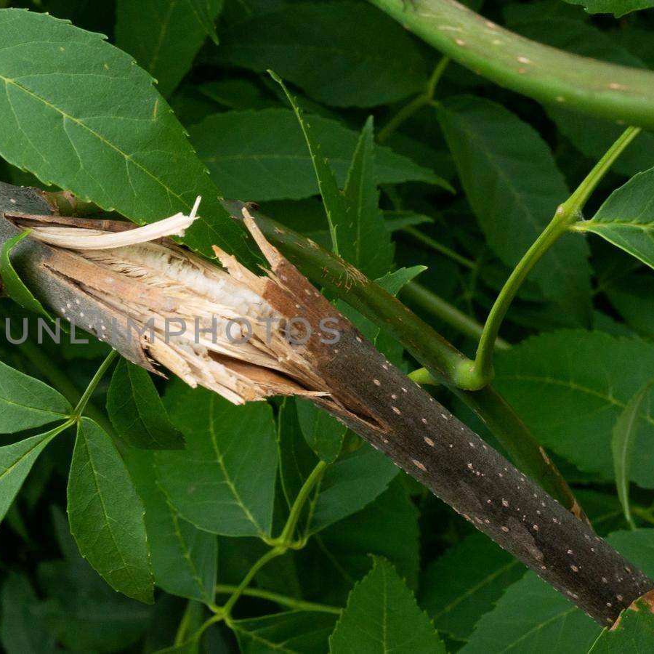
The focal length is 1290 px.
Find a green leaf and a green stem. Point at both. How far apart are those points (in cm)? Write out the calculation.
Green leaf: pixel (70, 116), depth ≈ 21.8 cm
Green stem: pixel (420, 350), depth ≈ 23.3 cm
Difference in the image plane ≈ 7.4 cm
Depth difference = 23.3 - 21.8 = 1.5 cm
Total distance = √(difference in the image plane² + depth difference²) = √(7.4² + 1.5²) = 7.6 cm
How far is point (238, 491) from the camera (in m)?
0.31
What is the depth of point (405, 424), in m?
0.22
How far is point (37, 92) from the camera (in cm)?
21.8
